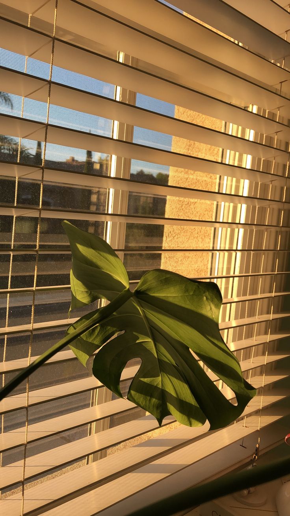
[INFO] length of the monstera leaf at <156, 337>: 300 millimeters.
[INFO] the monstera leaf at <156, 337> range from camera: 694 millimeters.
